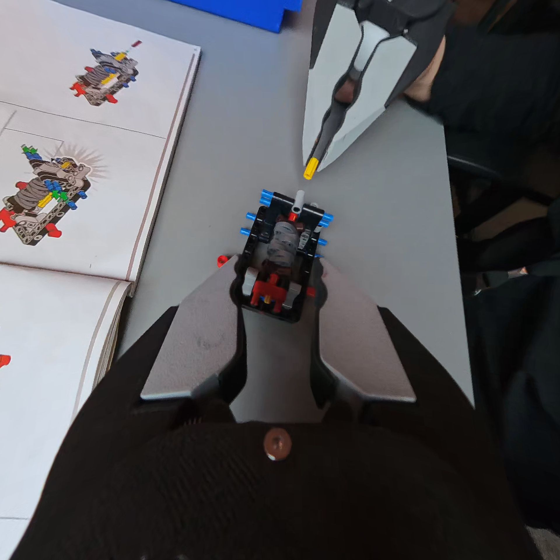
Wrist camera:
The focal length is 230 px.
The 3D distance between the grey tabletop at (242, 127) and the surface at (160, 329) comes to 9 inches.
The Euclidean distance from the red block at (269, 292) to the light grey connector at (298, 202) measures 3 inches.
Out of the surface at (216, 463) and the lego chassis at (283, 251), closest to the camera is the surface at (216, 463).
